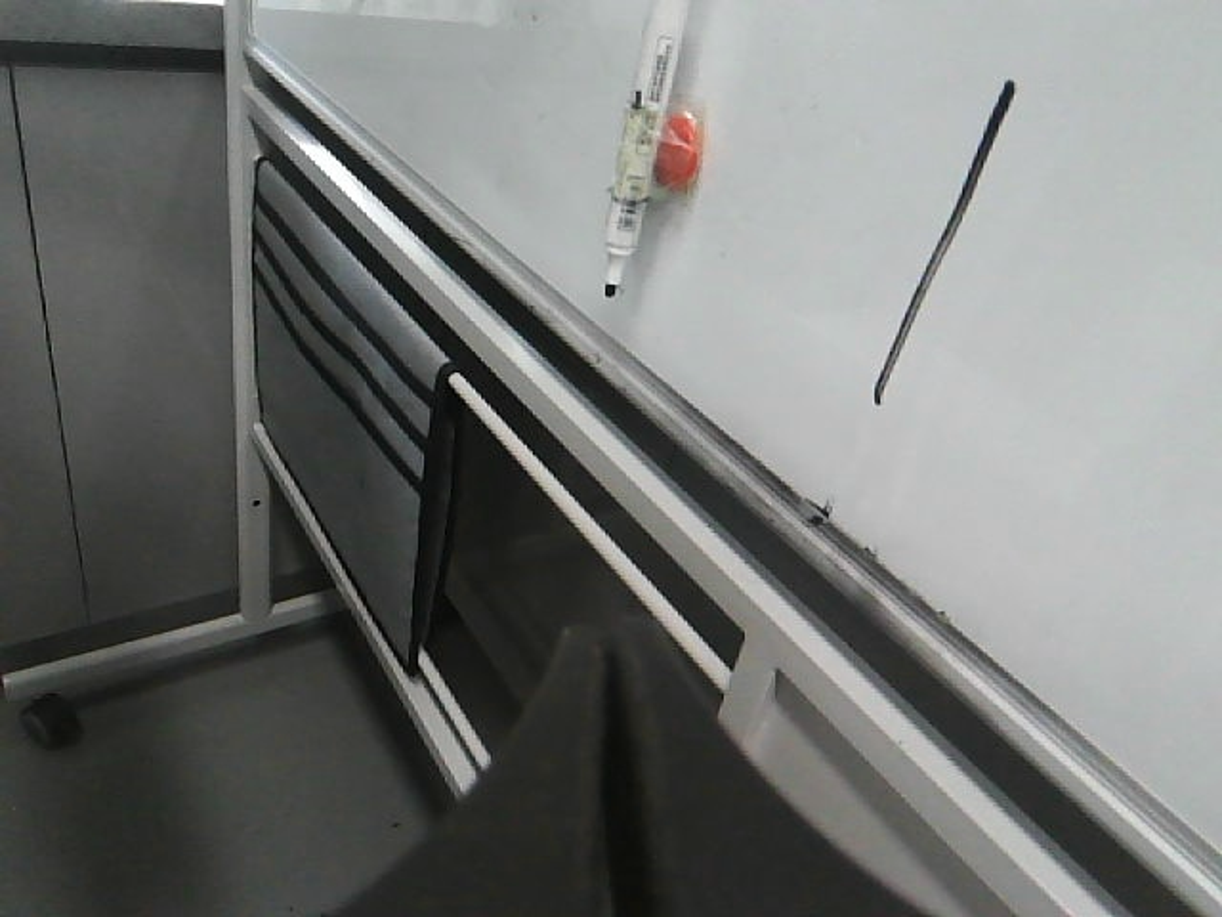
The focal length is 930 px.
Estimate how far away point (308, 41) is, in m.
0.713
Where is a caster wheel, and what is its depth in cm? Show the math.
Pixel: (50, 723)
Opposite edges: (38, 698), (63, 748)
Span in the image = √((63 - 38)² + (748 - 698)²) = 56 px
Real span ≈ 6.9 cm
Depth = focal length × real span / span in the image = 930 × 6.9 / 56 = 114.6 cm
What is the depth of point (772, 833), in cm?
7.0
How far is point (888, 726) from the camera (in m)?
0.345
